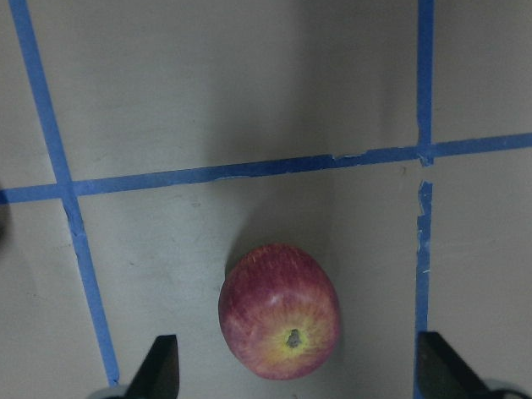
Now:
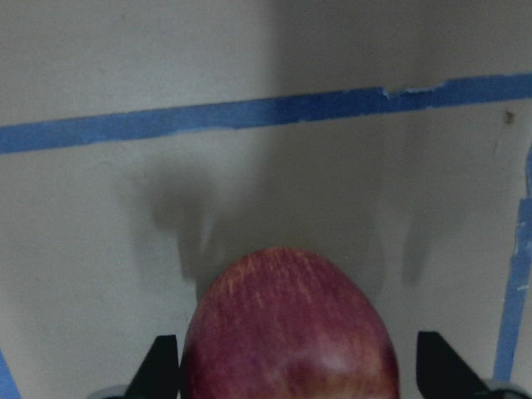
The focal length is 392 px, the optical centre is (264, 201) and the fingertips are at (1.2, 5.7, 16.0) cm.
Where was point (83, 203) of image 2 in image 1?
[163, 218]
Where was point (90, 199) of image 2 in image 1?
[167, 216]
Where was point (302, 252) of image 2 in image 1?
[293, 246]
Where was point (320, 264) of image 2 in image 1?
[303, 253]
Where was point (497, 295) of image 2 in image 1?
[410, 275]
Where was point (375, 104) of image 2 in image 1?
[328, 163]
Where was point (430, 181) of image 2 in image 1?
[362, 206]
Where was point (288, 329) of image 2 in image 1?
[285, 279]
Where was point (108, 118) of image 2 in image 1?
[182, 172]
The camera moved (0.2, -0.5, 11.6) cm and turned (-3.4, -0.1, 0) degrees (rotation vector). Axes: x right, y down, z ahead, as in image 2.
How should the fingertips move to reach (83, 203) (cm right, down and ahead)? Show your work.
Same point in image 1: (163, 218)
Lens distortion: small
Without the rotation = (163, 218) rotated by (3.4, 0.1, 0) degrees = (164, 195)
Shift in x = 164 - 83 = 81 px
Pixels from centre = 164 - 264 = -100 px
Depth = (focal length · move right - pixels from centre · move ahead) / shift = (392 · 0.2 - (-100) · 11.6) / 81 = (78.4 - (-1160)) / 81 = 1238.4 / 81 = 15.3 cm
Right of the camera = (x - centre x) · depth / focal length = (83 - 264) · 15.3 / 392 = -7.1 cm
Down from the camera = (y - centre y) · depth / focal length = (203 - 201) · 15.3 / 392 = 0.1 cm
From the fingertips = (right, down, depth) - fingertips = (-7.1, 0.1, 15.3) - (1.2, 5.7, 16.0) = (-8.3, -5.6, -0.7) cm
Between the fingers? no
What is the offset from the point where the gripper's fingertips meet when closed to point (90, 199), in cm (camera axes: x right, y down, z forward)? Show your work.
Same point in image 1: (167, 216)
Lens distortion: small
Without the rotation = (167, 216) rotated by (3.4, 0.1, 0) degrees = (168, 193)
Shift in x = 168 - 90 = 78 px
Pixels from centre = 168 - 264 = -96 px
Depth = (focal length · move right - pixels from centre · move ahead) / shift = (392 · 0.2 - (-96) · 11.6) / 78 = (78.4 - (-1113.6)) / 78 = 1192 / 78 = 15.3 cm
Right of the camera = (x - centre x) · depth / focal length = (90 - 264) · 15.3 / 392 = -6.8 cm
Down from the camera = (y - centre y) · depth / focal length = (199 - 201) · 15.3 / 392 = -0.1 cm
From the fingertips = (right, down, depth) - fingertips = (-6.8, -0.1, 15.3) - (1.2, 5.7, 16.0) = (-8.0, -5.8, -0.7) cm
Between the fingers? no
